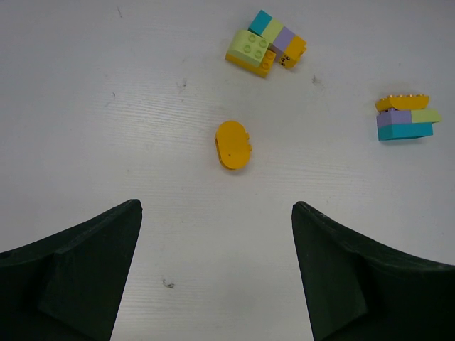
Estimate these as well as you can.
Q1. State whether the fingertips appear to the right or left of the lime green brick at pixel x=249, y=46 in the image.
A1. Left.

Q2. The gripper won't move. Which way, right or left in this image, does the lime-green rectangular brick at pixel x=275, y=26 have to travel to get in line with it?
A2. Left.

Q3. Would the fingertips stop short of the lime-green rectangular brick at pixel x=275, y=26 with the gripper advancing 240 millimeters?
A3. Yes.

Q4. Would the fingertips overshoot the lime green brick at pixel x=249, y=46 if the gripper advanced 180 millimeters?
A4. No.

